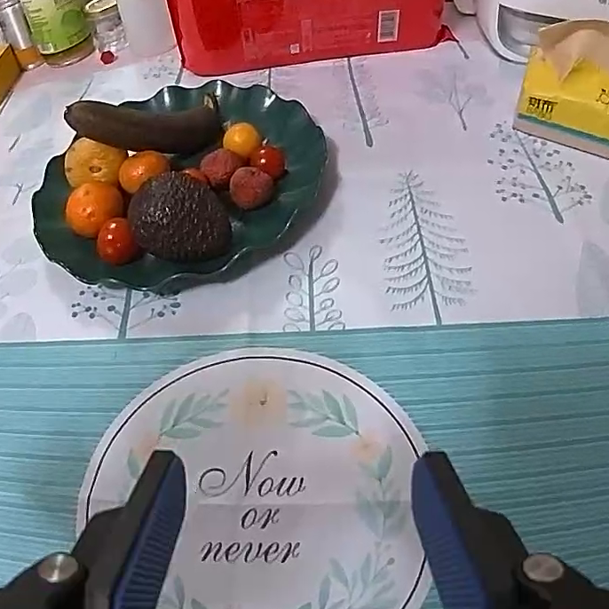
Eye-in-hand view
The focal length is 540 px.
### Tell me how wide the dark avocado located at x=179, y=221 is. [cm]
6.1 cm

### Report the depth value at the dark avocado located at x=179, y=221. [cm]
33.3 cm

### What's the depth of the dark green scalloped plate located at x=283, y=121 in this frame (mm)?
435 mm

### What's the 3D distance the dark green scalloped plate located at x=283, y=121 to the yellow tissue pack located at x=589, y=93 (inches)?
10.4 in

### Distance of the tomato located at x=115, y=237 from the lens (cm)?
35.5 cm

